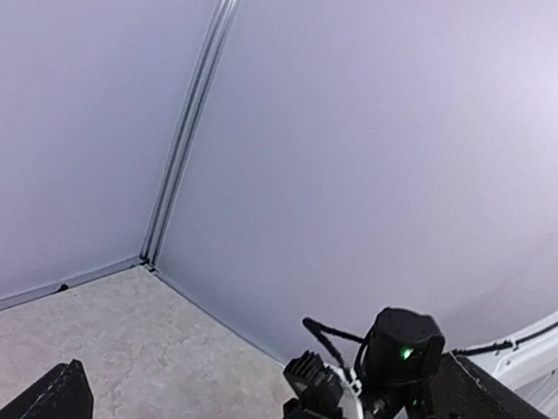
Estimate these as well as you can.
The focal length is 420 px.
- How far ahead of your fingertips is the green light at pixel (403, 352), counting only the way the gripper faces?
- approx. 175 millimetres
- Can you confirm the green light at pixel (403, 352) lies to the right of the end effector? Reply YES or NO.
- YES
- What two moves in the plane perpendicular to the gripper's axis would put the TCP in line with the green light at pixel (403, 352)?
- 133 millimetres to the right and 202 millimetres down
